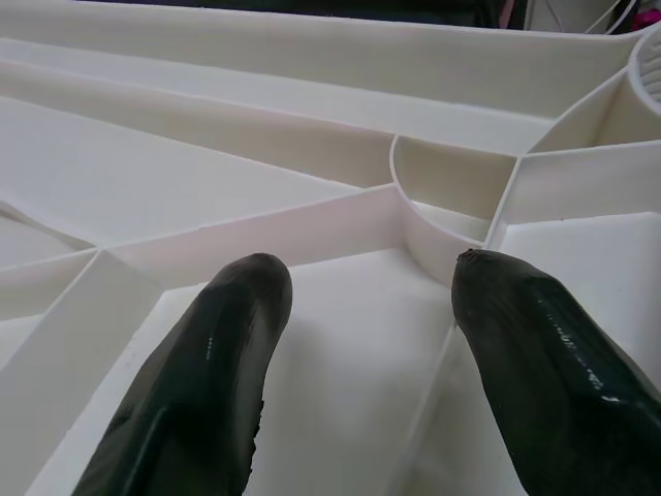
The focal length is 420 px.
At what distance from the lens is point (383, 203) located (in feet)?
0.43

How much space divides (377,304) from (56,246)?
143mm

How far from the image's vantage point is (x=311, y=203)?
5.41 inches

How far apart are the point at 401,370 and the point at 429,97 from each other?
0.12 metres

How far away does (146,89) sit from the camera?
0.20 m

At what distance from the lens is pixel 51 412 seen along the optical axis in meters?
0.13

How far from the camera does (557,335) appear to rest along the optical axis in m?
0.06

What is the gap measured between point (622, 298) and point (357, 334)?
0.254ft

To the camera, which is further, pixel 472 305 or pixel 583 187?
pixel 583 187

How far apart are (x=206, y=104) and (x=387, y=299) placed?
121mm

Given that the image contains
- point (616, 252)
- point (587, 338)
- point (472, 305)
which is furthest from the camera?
point (616, 252)

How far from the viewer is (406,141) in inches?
5.76

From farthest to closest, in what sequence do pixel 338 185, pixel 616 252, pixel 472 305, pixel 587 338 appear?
pixel 338 185
pixel 616 252
pixel 472 305
pixel 587 338

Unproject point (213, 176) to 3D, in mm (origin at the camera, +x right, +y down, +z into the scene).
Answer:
(-55, -33, 189)

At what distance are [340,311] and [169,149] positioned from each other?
129 millimetres

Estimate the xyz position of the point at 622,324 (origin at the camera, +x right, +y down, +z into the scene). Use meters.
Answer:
(0.080, 0.021, 0.115)

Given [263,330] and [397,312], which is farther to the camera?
[397,312]

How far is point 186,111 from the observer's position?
0.630 feet

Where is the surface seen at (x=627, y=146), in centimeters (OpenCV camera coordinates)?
(8.6, -3.0, 12.2)

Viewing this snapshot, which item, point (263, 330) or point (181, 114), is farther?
point (181, 114)

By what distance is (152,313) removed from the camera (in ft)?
0.50

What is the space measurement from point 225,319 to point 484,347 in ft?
0.16

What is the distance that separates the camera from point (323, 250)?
0.14 meters
